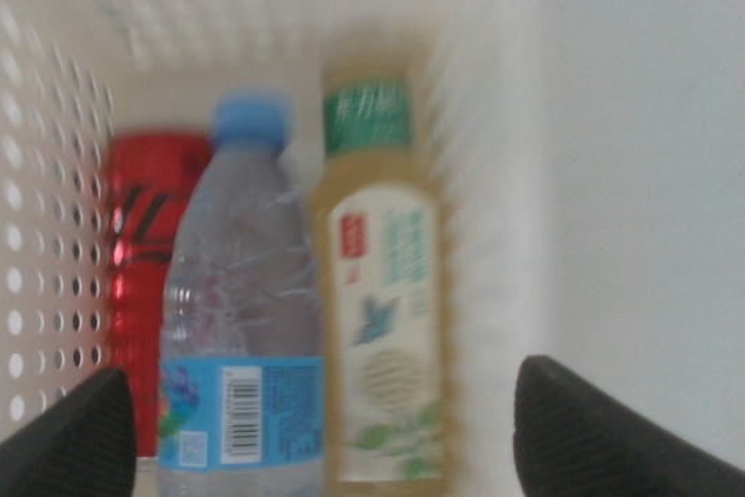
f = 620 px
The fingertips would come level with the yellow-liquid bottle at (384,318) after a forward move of 116mm.
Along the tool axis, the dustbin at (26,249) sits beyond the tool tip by 135mm.
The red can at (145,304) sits 187mm from the gripper's fingertips.
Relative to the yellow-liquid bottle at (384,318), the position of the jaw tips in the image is lower.
